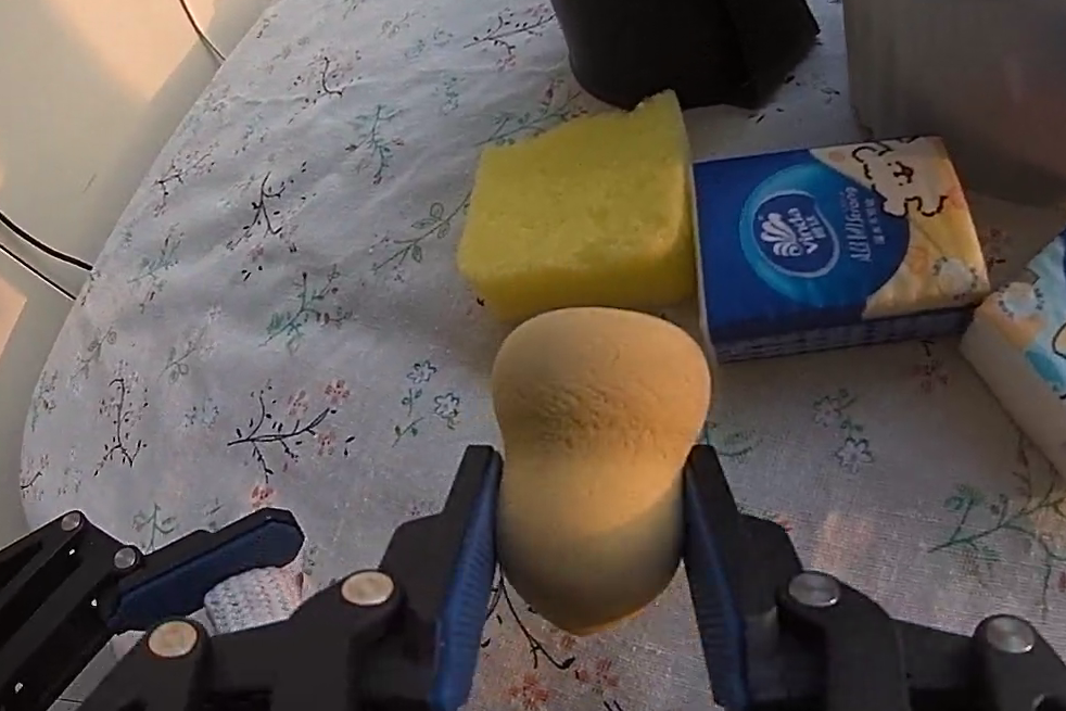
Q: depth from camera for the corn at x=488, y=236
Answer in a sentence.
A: I can't find the corn in this picture.
